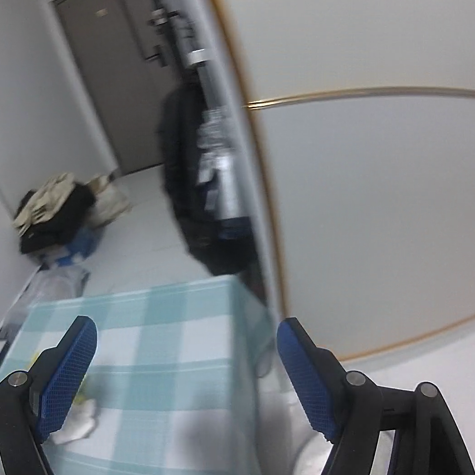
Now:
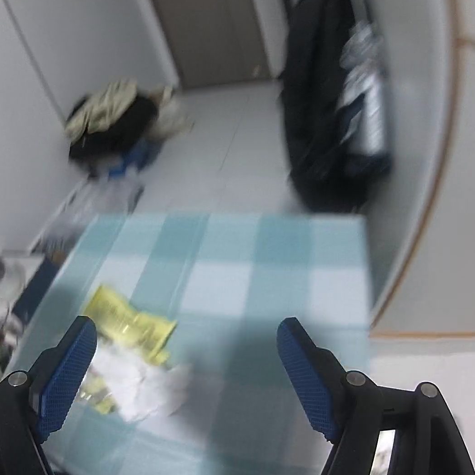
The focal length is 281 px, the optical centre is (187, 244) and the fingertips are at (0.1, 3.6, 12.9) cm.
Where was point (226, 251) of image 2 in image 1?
[125, 317]
